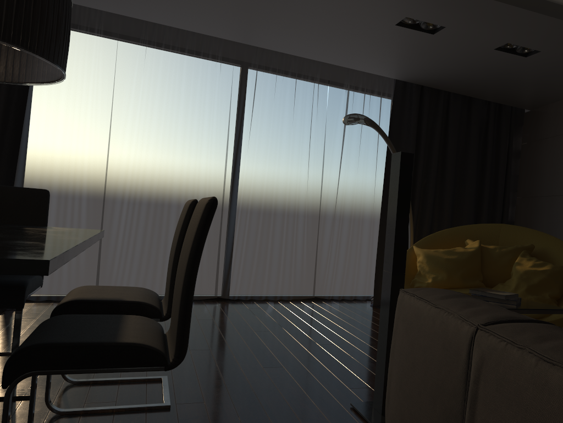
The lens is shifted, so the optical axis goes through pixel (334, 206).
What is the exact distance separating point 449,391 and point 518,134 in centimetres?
547

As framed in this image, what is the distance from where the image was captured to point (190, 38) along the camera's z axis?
15.7 feet

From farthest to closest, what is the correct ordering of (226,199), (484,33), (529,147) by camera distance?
(529,147), (226,199), (484,33)

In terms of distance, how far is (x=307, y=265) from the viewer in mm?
5390

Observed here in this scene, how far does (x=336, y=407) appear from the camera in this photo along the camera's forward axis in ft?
7.82

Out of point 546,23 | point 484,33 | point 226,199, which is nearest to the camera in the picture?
point 546,23

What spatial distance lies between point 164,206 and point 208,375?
2.40m

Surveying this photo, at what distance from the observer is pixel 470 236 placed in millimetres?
4404

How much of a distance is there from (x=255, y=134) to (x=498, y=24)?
259 cm

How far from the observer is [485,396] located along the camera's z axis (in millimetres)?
1230

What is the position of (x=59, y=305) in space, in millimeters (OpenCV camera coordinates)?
(-1167, 418, 2051)

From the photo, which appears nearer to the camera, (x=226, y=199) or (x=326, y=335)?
(x=326, y=335)

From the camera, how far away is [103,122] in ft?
14.6

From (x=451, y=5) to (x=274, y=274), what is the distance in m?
3.15

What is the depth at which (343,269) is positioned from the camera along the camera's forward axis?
18.2 ft

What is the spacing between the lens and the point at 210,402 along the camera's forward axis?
231 cm

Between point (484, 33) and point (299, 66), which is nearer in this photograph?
point (484, 33)

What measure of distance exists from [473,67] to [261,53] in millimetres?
2191

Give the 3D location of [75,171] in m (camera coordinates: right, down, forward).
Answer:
(-2.35, -0.32, 4.38)

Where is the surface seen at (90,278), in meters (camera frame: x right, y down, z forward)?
(-2.23, 0.66, 4.42)

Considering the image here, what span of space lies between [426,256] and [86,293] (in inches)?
104

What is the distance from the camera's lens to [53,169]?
4246 mm

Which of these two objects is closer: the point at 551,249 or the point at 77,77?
the point at 551,249
